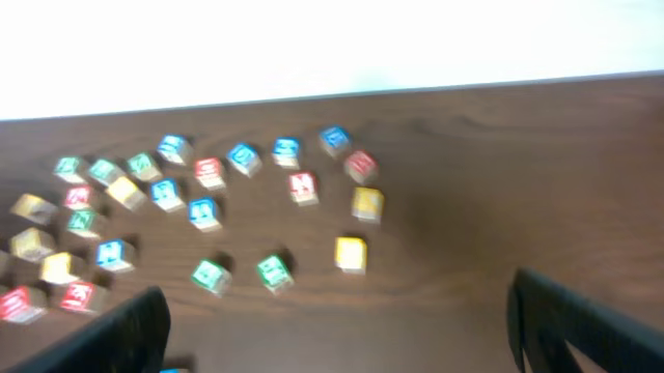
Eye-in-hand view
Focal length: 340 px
The real-world width of the green-edged cube at <273, 270> is close to 1.3 inches.
The real width of the yellow block at <351, 247> is roughly 1.4 inches.
